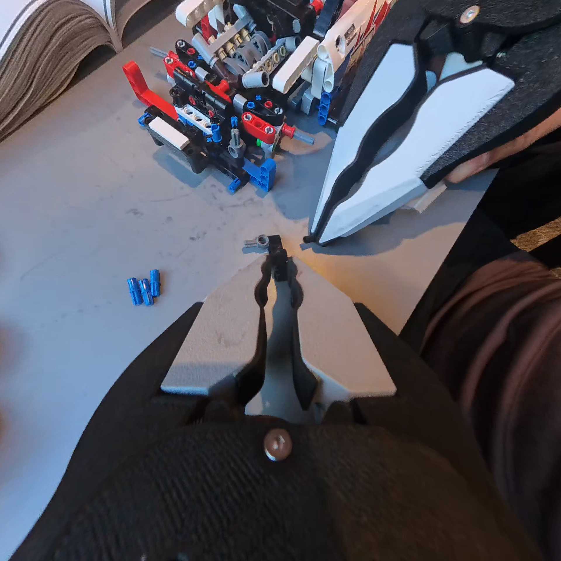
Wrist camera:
[INFO] the surface at (228, 301) depth (centimetres): 10
[INFO] distance camera to the surface at (68, 94) (centimetres): 17
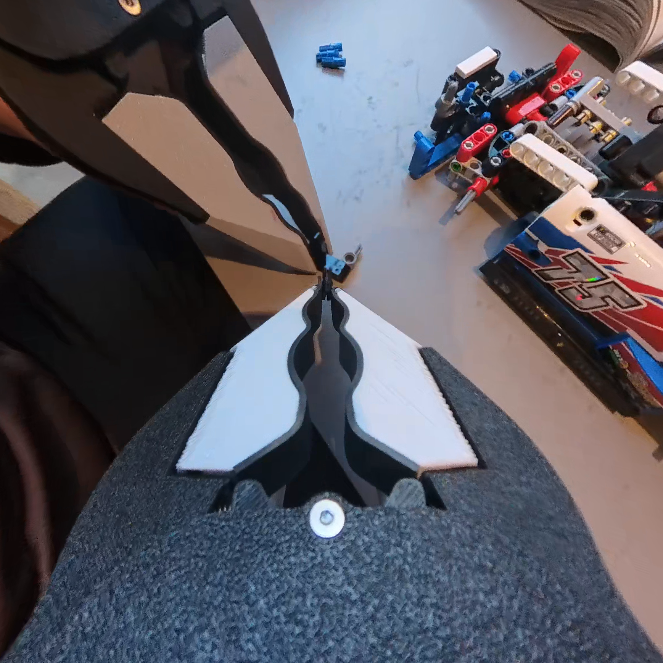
[INFO] the surface at (388, 80) depth (centimetres): 20
[INFO] distance camera to the surface at (421, 455) (centimetres): 7
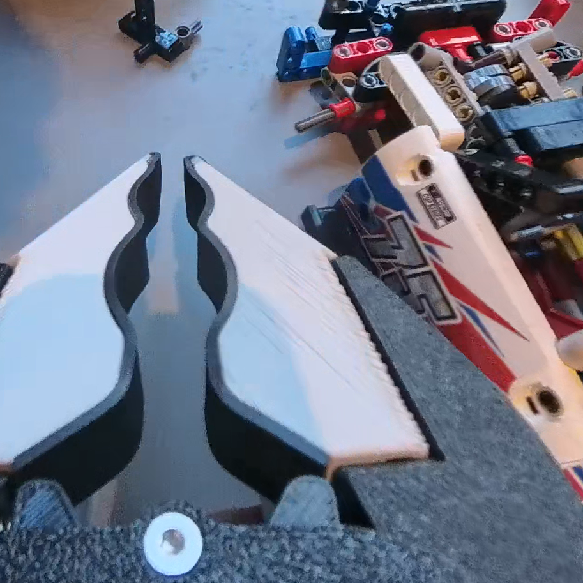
[INFO] the surface at (221, 268) depth (centimetres): 10
[INFO] distance camera to the surface at (423, 48) (centimetres): 18
